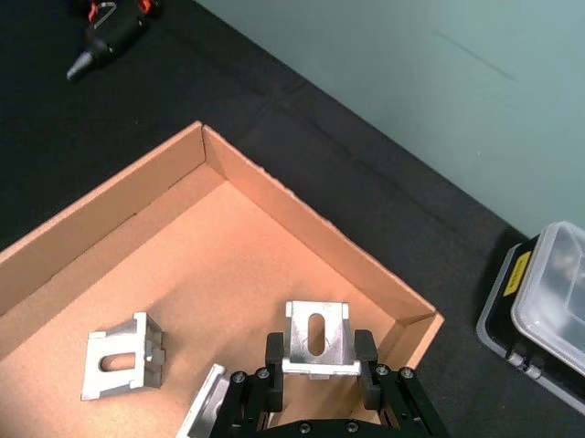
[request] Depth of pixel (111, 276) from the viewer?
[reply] It's 225 mm away.
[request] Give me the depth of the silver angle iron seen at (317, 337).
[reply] It's 227 mm away.
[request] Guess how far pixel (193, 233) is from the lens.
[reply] Roughly 248 mm from the viewpoint.
